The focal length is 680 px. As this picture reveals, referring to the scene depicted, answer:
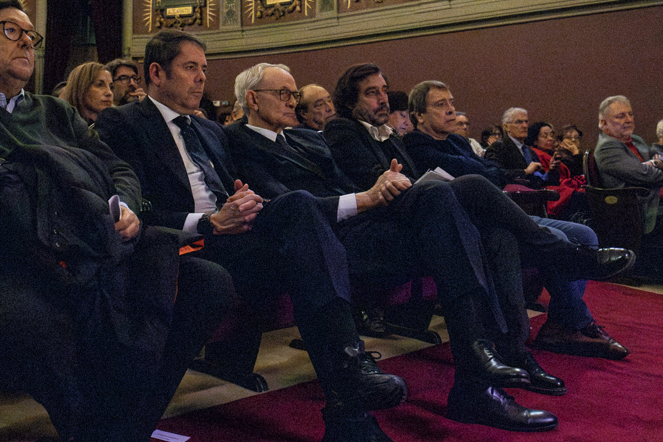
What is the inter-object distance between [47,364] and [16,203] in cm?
34

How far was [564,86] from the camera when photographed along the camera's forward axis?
6.34 meters

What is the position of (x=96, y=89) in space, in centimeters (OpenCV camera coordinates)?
(-113, -63, 315)

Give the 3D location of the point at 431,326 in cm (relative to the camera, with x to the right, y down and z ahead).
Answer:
(46, 49, 335)

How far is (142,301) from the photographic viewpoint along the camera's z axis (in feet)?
4.93

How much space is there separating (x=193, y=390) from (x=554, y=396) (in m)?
1.13

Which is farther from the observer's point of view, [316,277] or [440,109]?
[440,109]

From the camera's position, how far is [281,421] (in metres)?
1.93

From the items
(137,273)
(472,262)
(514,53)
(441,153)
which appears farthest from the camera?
(514,53)

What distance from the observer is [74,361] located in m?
1.43

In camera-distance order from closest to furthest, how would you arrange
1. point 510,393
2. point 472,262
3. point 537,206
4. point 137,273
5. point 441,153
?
point 137,273, point 472,262, point 510,393, point 441,153, point 537,206

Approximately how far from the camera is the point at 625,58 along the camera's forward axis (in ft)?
19.9

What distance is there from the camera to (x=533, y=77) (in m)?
6.47

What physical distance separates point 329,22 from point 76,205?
649 cm

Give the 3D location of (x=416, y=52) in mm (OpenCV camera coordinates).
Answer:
(832, -1701, 7018)

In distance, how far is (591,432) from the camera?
6.48 feet

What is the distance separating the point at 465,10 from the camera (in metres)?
6.70

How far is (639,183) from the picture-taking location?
4.36 metres

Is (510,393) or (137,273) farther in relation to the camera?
(510,393)

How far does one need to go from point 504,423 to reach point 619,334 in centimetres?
147

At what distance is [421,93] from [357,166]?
0.48 metres

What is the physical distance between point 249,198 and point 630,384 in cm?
147

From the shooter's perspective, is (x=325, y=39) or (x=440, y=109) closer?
(x=440, y=109)
